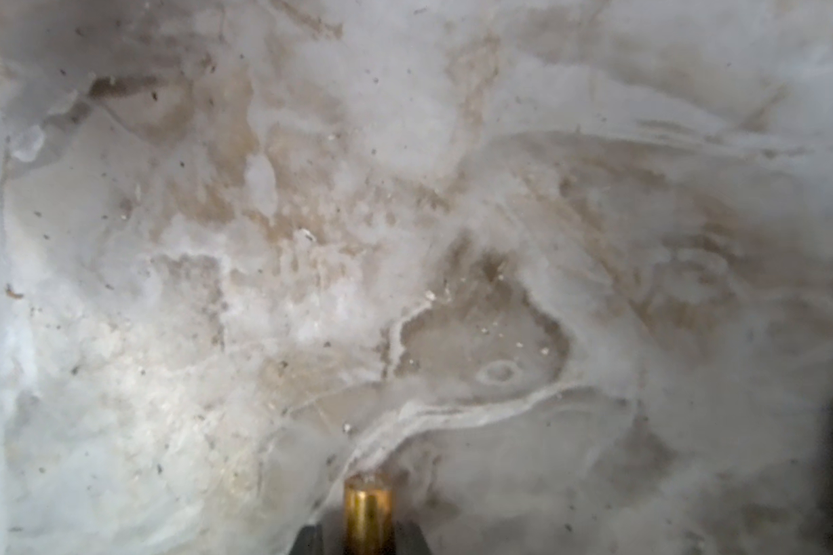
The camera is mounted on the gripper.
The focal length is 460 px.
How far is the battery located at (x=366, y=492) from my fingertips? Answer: around 0.011 metres
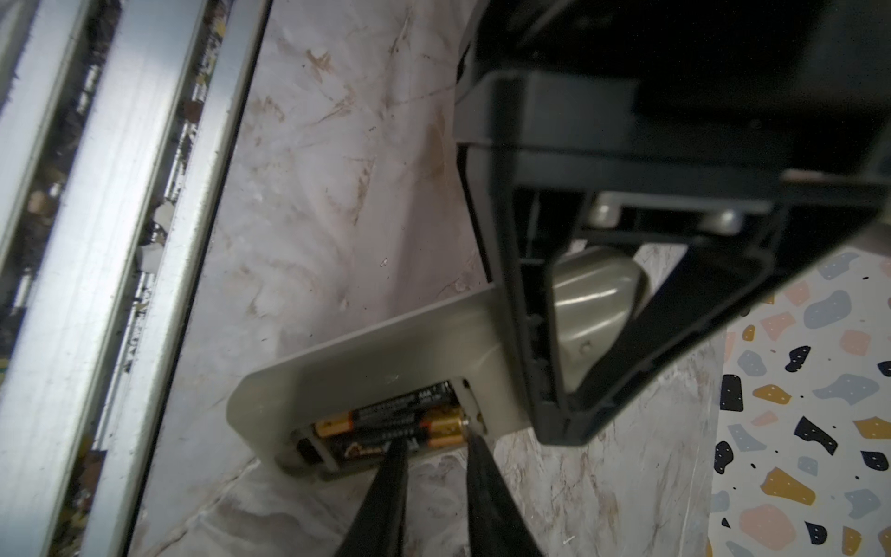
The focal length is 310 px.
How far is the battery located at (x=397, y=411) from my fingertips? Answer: around 0.017 metres
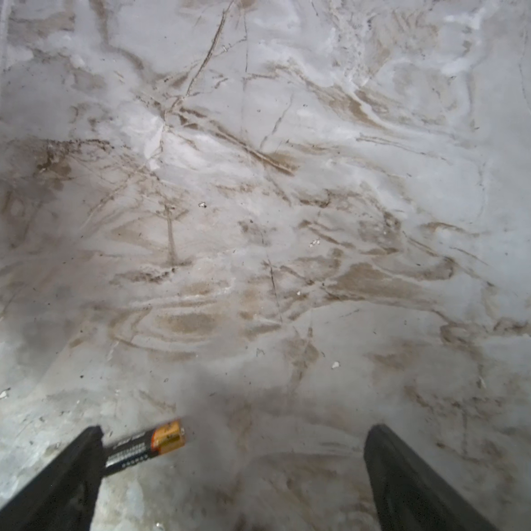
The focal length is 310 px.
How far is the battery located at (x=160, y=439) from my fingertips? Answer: around 0.049 metres
